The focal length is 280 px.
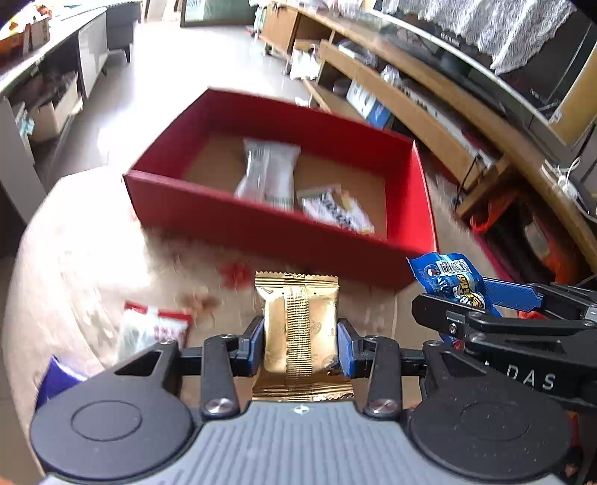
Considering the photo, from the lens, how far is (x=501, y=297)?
16.0cm

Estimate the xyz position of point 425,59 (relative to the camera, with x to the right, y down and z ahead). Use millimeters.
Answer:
(351, -569, 580)

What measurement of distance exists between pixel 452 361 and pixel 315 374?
70 millimetres

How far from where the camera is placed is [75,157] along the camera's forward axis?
1.973 feet

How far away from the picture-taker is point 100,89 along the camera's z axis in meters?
0.83

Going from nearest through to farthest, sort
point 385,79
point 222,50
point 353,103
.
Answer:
point 385,79 → point 353,103 → point 222,50

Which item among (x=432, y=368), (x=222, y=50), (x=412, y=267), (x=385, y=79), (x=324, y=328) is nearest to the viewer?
(x=432, y=368)

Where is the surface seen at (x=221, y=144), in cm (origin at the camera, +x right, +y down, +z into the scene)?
(-10.4, -14.9, 32.7)

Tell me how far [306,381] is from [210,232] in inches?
6.38

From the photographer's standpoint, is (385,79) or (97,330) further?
(385,79)

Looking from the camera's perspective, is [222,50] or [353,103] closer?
[353,103]

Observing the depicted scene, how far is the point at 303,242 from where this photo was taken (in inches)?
8.97

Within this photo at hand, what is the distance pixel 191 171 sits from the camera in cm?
29.3

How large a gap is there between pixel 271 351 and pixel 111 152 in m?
0.85

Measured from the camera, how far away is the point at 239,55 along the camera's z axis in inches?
49.90

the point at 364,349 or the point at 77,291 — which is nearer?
the point at 364,349

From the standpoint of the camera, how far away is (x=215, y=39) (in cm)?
141.4

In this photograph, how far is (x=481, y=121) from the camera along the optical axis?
39.4 cm

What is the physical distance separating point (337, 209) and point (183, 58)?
4.977 feet

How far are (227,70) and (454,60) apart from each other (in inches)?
40.25

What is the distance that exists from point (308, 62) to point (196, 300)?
1.04 meters

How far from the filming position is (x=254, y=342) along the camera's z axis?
11.3cm

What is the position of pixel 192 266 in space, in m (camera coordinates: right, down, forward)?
(-0.098, 0.006, 0.237)
